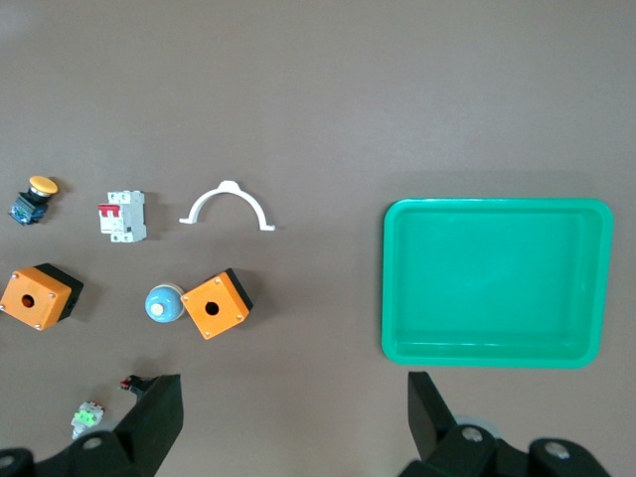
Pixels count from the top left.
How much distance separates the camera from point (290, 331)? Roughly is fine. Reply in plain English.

From the lens, point (290, 331) is about 65 centimetres away.

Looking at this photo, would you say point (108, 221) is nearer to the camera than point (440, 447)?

Nope.

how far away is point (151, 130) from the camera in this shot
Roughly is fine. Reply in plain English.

Seen from the camera, point (151, 130) lies at a depth of 61 centimetres.

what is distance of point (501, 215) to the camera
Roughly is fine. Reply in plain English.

Point (501, 215) lies at roughly 59 centimetres from the camera.

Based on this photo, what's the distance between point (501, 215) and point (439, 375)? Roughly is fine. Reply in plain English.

The distance of point (501, 215) from point (439, 375) is about 28 centimetres.

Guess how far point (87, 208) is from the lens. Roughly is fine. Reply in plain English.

The range from the camera to point (87, 208) is 64 centimetres.

